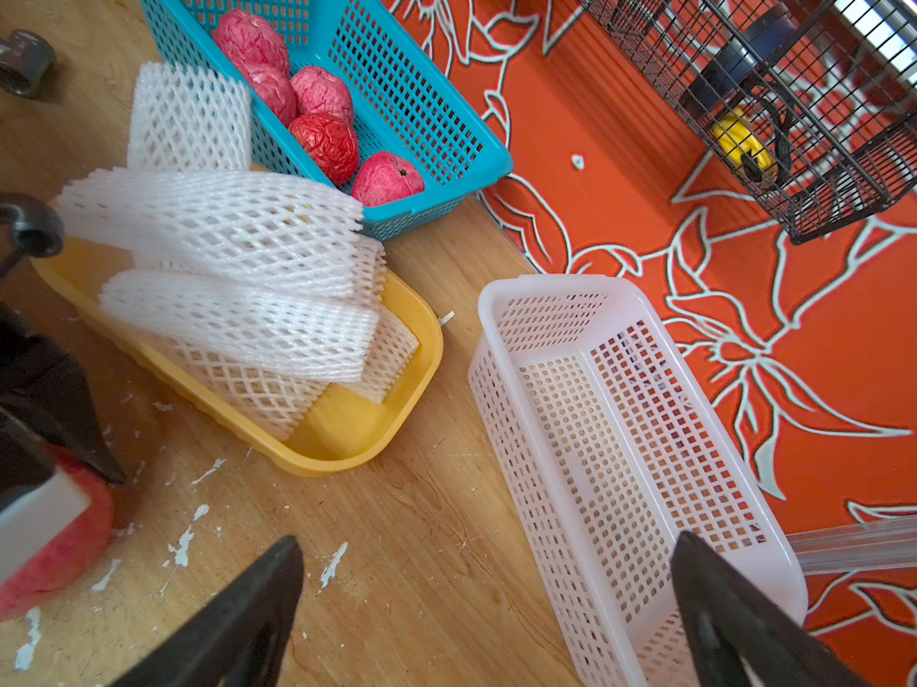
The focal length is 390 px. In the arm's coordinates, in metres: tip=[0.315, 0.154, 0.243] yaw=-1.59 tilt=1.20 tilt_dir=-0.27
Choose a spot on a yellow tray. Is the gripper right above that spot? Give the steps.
Yellow tray: at (346, 430)
Going straight down, the gripper lands at: (304, 616)
Offset right in the image ≈ -0.003 m
Offset up in the image ≈ 0.117 m
Image right, in the arm's axes = (cos(yaw), sin(yaw)) = (cos(-1.59), sin(-1.59)) = (-0.019, -1.000)
Image up, in the arm's axes = (-sin(yaw), cos(yaw)) = (1.000, -0.019)
Move = offset right * image right + offset up * image up = -0.003 * (-0.019, -1.000) + 0.117 * (1.000, -0.019) = (0.117, 0.001) m
New position = tip + move = (0.315, 0.154) + (0.117, 0.001) = (0.432, 0.155) m
Length of the move = sqrt(0.117^2 + 0.001^2) = 0.117 m
Lined up (within 0.02 m)? 0.117 >= 0.02, so no
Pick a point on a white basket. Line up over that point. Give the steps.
White basket: at (617, 454)
Going straight down, the gripper lands at: (304, 616)
Offset right in the image ≈ 0.315 m
Offset up in the image ≈ 0.166 m
Image right, in the arm's axes = (cos(yaw), sin(yaw)) = (cos(-1.59), sin(-1.59)) = (-0.019, -1.000)
Image up, in the arm's axes = (-sin(yaw), cos(yaw)) = (1.000, -0.019)
Move = offset right * image right + offset up * image up = 0.315 * (-0.019, -1.000) + 0.166 * (1.000, -0.019) = (0.160, -0.318) m
New position = tip + move = (0.315, 0.154) + (0.160, -0.318) = (0.475, -0.164) m
Length of the move = sqrt(0.160^2 + (-0.318)^2) = 0.356 m
Lined up before moving (within 0.02 m)? 0.356 >= 0.02, so no
